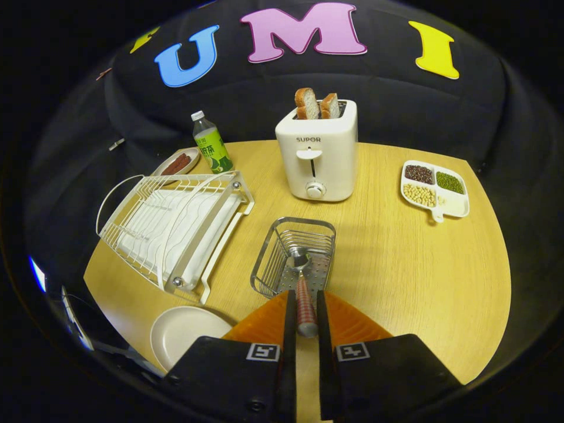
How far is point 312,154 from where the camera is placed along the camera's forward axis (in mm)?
266

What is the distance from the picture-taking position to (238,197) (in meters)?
0.397

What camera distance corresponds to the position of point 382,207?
32.1cm

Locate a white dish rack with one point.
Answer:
(177, 226)

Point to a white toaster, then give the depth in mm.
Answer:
(316, 154), 263 mm

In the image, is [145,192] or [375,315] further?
[145,192]

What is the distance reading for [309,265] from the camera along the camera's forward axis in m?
0.271

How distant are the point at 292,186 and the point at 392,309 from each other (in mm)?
293

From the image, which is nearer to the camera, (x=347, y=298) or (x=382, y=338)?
(x=382, y=338)

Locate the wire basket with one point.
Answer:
(322,283)

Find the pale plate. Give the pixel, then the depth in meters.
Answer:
(181, 333), 0.221 meters

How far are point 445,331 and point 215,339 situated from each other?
29.3 centimetres

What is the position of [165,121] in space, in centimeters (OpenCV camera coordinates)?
(-58.0, -49.7, 70.2)

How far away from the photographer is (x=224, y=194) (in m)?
0.322

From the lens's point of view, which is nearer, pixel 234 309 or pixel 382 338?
pixel 382 338

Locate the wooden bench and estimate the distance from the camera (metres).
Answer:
(398, 264), 0.240 metres

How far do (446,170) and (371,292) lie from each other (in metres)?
0.371

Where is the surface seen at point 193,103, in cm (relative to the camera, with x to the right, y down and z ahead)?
(-37.4, -49.6, 59.3)

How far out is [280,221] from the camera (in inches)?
9.16

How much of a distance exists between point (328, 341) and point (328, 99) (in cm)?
37.9

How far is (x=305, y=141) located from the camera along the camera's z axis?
0.862 ft

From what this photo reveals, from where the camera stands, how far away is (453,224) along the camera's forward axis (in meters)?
0.251
